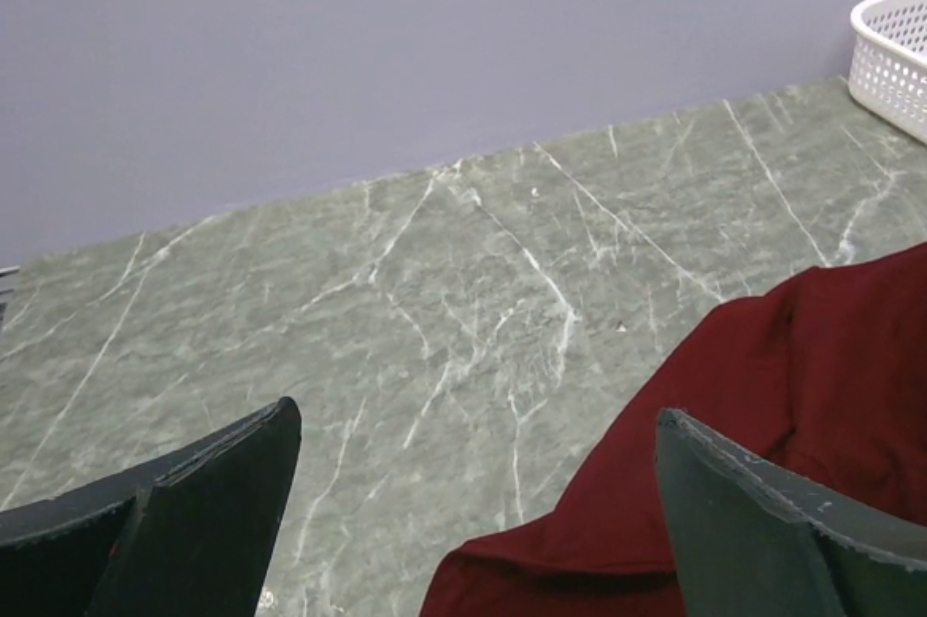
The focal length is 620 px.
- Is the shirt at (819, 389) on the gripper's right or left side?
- right
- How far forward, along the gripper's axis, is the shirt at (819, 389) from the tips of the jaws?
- 6.0 inches
